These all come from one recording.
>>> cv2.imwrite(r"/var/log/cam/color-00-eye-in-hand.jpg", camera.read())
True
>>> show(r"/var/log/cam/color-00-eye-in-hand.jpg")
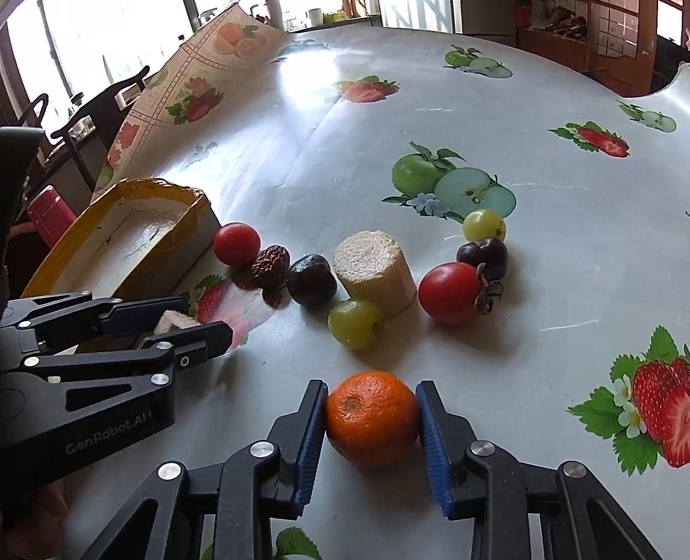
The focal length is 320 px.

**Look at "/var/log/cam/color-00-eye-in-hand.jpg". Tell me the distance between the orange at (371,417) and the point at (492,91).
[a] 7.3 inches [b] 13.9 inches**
b

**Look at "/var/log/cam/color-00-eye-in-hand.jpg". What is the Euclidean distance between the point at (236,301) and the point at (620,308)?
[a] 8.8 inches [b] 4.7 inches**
a

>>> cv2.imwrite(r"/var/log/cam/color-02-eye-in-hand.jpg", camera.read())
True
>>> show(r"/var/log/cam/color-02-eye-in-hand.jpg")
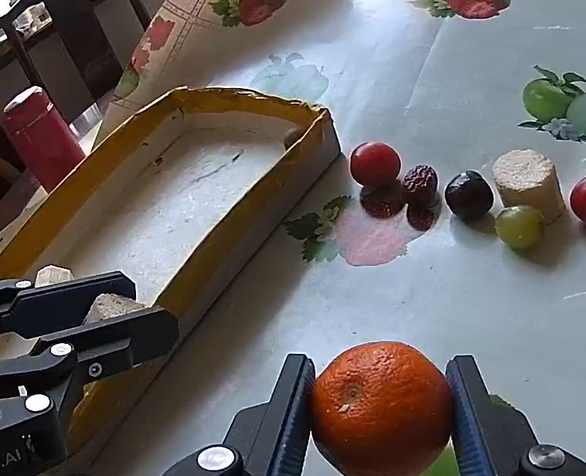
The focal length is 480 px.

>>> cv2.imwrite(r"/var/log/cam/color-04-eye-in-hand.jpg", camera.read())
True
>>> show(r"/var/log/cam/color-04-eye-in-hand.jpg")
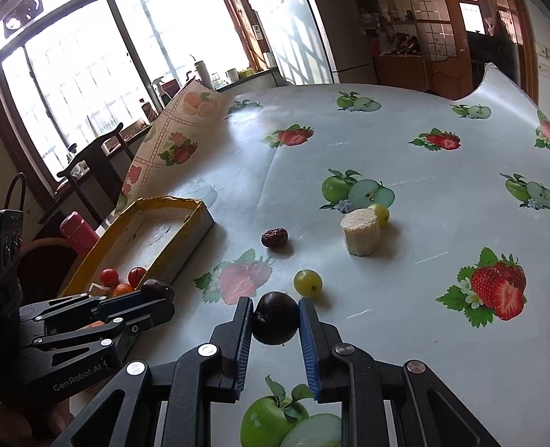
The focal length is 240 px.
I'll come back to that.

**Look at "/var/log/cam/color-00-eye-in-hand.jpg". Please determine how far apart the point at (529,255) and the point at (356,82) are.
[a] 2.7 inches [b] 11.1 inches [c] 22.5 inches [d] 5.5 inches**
b

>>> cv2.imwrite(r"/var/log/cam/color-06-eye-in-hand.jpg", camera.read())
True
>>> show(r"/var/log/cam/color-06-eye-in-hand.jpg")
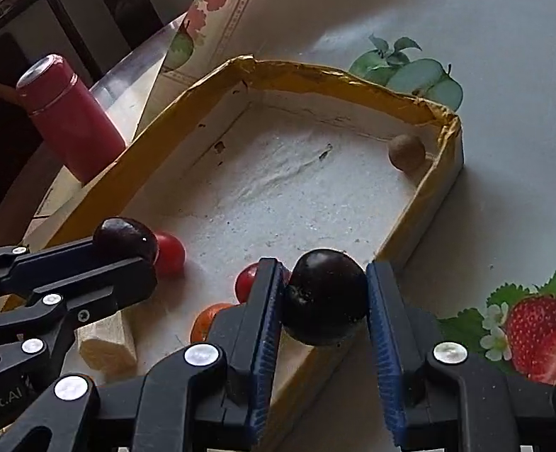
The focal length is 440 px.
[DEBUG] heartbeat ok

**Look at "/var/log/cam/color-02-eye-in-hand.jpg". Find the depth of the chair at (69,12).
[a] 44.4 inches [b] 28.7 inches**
a

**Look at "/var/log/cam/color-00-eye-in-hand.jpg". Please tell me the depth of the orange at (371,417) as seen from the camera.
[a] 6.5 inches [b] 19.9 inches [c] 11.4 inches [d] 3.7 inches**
d

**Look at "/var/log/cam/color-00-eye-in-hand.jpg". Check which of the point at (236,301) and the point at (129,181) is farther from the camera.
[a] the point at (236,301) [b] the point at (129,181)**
b

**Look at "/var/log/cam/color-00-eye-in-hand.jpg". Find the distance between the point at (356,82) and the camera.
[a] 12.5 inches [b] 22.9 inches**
a

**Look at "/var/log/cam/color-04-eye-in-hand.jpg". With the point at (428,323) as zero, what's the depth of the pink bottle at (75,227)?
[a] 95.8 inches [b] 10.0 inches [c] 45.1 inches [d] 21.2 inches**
b

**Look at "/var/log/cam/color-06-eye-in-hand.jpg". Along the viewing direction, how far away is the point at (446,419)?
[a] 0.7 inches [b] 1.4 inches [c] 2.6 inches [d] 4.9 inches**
c

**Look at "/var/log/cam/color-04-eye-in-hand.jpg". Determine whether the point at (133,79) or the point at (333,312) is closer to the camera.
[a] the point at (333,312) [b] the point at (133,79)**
a

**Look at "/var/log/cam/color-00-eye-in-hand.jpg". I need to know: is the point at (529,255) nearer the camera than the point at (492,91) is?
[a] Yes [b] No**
a

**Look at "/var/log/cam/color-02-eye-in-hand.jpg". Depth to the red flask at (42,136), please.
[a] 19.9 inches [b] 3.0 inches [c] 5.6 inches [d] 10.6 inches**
a

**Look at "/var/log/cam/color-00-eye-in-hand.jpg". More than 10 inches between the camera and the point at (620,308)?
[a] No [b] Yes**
a

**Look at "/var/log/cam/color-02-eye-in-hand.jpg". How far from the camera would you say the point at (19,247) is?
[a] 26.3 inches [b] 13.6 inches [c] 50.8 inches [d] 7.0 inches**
b

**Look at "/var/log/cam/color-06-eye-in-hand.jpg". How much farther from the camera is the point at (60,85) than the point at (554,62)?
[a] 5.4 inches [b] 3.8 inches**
a

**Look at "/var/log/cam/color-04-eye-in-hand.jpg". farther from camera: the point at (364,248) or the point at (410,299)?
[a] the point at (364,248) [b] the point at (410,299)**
a

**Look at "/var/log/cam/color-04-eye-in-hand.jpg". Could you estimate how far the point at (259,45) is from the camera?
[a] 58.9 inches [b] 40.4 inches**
a

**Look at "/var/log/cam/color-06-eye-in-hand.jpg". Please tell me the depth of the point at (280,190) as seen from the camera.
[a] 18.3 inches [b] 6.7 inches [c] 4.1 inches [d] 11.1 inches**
d

